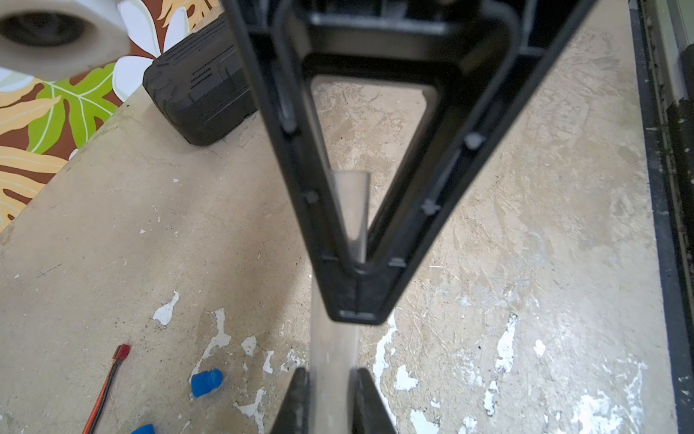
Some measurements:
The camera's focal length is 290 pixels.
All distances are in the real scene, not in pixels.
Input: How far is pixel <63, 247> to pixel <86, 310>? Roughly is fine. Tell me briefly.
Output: approx 107 mm
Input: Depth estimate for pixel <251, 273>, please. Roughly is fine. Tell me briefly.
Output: Pixel <251, 273> sits about 274 mm away.
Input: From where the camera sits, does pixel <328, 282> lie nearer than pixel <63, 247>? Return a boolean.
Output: True
